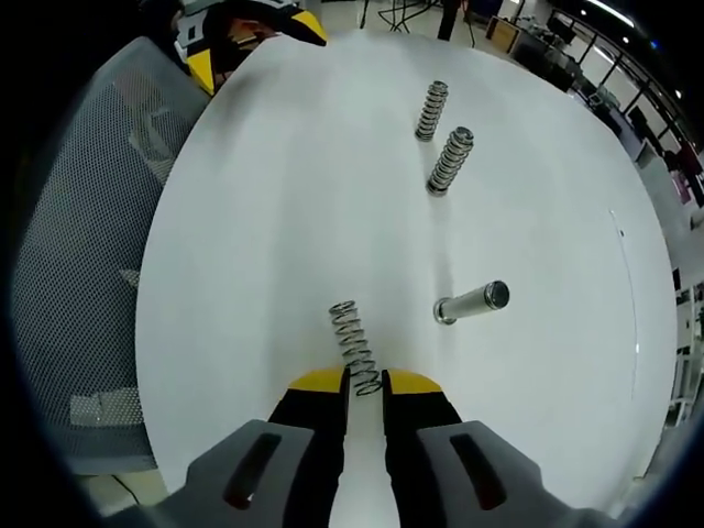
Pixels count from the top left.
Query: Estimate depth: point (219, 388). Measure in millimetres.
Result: 115 millimetres
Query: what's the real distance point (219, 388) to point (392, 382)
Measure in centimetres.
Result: 11.0 centimetres
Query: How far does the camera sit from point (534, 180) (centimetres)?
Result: 17.8 centimetres
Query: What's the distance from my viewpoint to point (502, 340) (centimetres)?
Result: 13.2 centimetres
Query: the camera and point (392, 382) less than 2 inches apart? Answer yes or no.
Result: no
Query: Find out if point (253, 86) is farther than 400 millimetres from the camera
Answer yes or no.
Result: no
